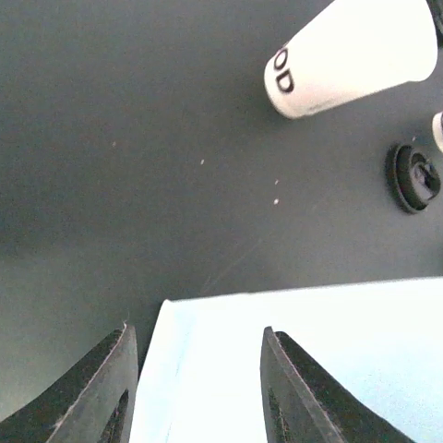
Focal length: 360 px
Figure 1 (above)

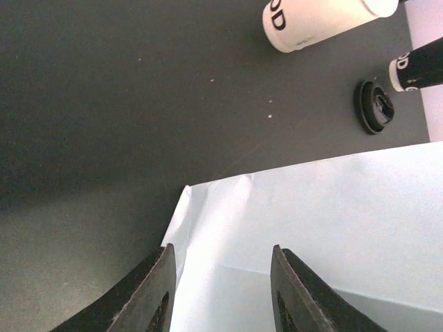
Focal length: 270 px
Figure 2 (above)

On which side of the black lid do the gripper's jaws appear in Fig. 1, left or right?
left
